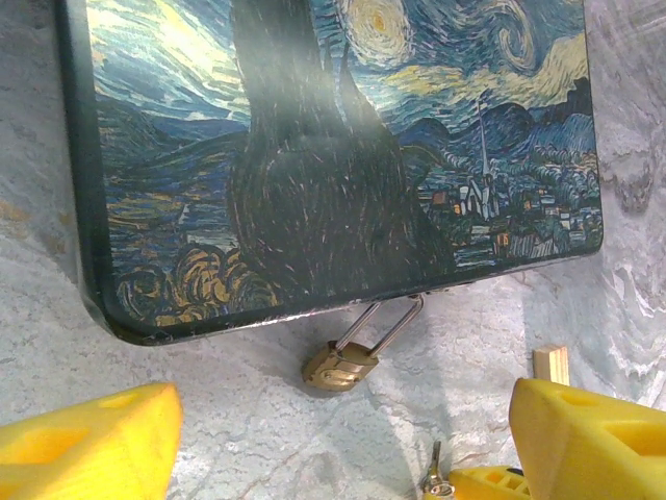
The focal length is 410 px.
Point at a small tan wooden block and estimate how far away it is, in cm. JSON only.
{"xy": [551, 364], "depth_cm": 32.0}
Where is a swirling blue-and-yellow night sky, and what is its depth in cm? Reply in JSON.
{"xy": [458, 42], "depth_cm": 15.5}
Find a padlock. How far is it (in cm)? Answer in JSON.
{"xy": [341, 364], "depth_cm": 19.4}
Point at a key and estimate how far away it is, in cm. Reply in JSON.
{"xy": [434, 472], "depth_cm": 25.8}
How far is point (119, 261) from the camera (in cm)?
8.6
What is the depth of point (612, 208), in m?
0.43
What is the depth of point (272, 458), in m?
0.20
